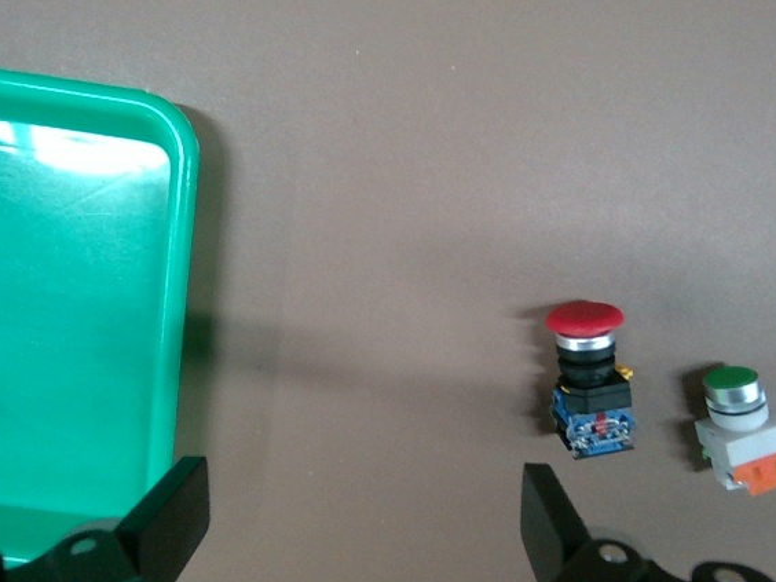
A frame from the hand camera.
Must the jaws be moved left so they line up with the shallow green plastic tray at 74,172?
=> yes
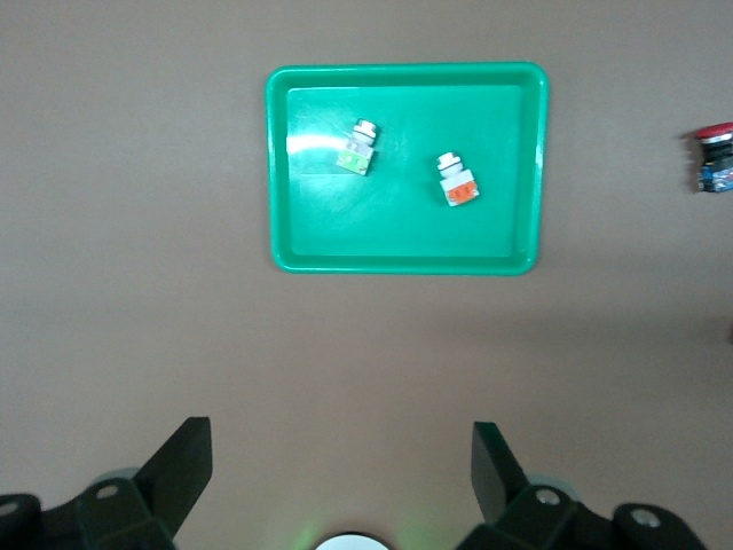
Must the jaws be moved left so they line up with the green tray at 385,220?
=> no
